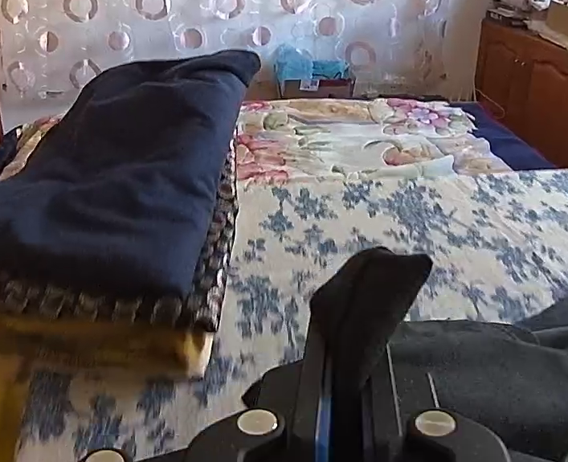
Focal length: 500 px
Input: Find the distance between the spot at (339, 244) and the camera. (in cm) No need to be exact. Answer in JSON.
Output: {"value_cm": 41}
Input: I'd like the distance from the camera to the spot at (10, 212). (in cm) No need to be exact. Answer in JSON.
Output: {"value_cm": 26}
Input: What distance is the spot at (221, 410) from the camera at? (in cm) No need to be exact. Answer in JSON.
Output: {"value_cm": 27}
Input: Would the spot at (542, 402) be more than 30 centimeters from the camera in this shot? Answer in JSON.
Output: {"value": false}
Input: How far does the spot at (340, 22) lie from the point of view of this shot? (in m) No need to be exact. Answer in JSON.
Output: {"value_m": 2.00}
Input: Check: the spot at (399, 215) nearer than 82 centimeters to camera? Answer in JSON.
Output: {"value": true}
